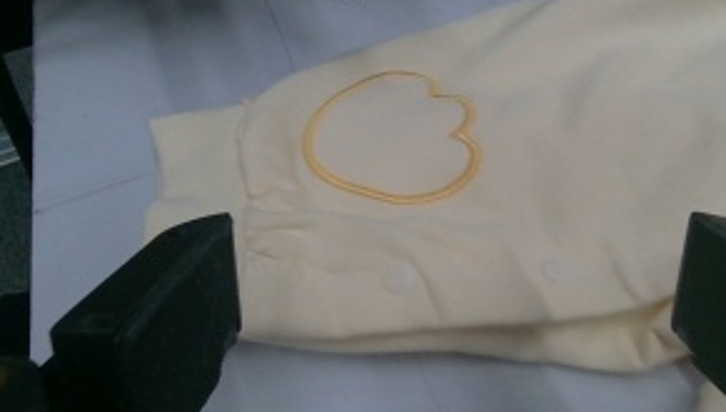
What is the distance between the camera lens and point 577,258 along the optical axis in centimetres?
14.7

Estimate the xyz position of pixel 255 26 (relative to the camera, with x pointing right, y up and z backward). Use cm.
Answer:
(-4.8, 8.1, -24.9)

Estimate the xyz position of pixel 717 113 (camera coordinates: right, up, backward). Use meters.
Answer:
(0.116, 0.030, -0.168)

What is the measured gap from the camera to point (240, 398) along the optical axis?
0.155 metres

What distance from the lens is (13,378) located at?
0.062m

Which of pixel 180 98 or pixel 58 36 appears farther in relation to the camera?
pixel 58 36

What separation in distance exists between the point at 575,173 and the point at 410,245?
5.6 centimetres

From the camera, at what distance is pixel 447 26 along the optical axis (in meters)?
0.213

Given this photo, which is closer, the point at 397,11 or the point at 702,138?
the point at 702,138

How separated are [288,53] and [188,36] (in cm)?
5.0

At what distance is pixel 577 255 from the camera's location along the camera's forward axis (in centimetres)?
14.7

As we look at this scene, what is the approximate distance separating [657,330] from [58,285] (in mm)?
183

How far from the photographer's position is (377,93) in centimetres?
19.1

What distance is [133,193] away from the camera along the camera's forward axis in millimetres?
203

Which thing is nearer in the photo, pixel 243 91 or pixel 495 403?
pixel 495 403

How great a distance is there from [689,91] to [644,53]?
0.079 feet

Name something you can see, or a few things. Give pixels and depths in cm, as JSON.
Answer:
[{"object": "heart", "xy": [387, 141], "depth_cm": 17.7}]

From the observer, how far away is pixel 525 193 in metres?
0.158
